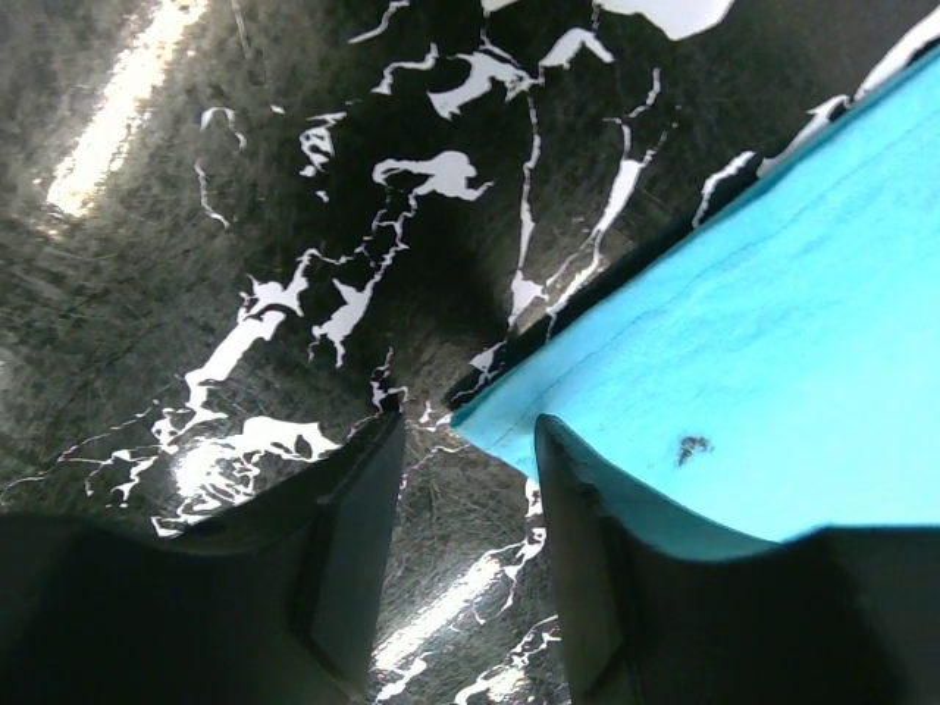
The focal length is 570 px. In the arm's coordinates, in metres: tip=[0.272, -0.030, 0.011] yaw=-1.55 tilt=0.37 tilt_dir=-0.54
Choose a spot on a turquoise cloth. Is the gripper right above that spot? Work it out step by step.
Turquoise cloth: at (779, 341)
Where the gripper would land: (462, 423)
Offset right in the image: about 0.090 m
Offset up in the image: about 0.016 m
Image right, in the arm's axes = (cos(yaw), sin(yaw)) = (cos(-1.55), sin(-1.55)) = (0.021, -1.000)
Image up, in the arm's axes = (-sin(yaw), cos(yaw)) = (1.000, 0.021)
Move = offset right * image right + offset up * image up = 0.090 * (0.021, -1.000) + 0.016 * (1.000, 0.021) = (0.018, -0.090) m
New position = tip + move = (0.272, -0.030) + (0.018, -0.090) = (0.290, -0.120) m
Distance to move = sqrt(0.018^2 + (-0.090)^2) = 0.092 m
Lined up (within 0.02 m)? 0.092 >= 0.02, so no
